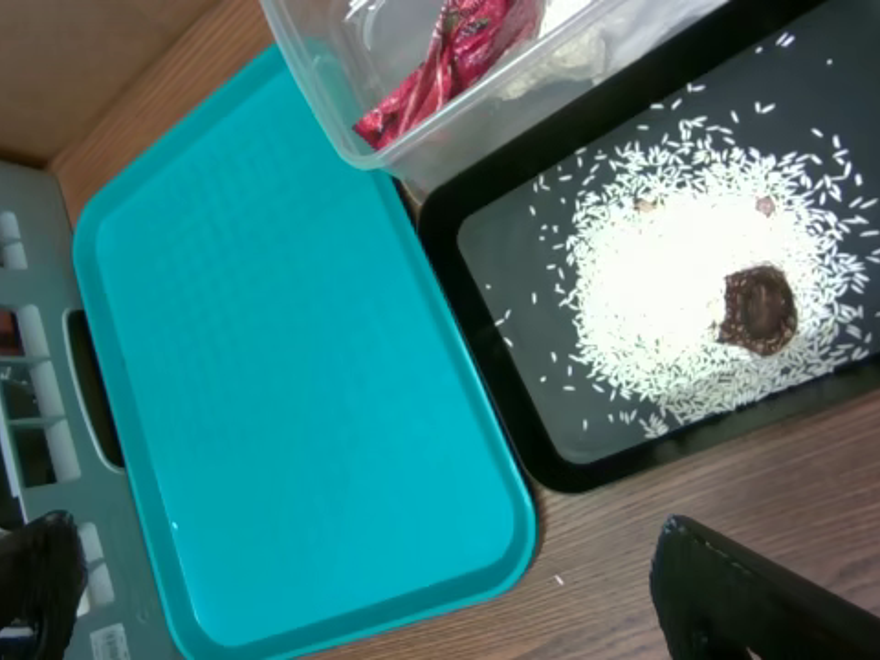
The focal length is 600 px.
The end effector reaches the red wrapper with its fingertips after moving six centimetres to the right, eight centimetres up and twenty-eight centimetres forward.
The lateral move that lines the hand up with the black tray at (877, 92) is twenty-four centimetres to the right.
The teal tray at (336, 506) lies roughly thirty-three centimetres from the fingertips.
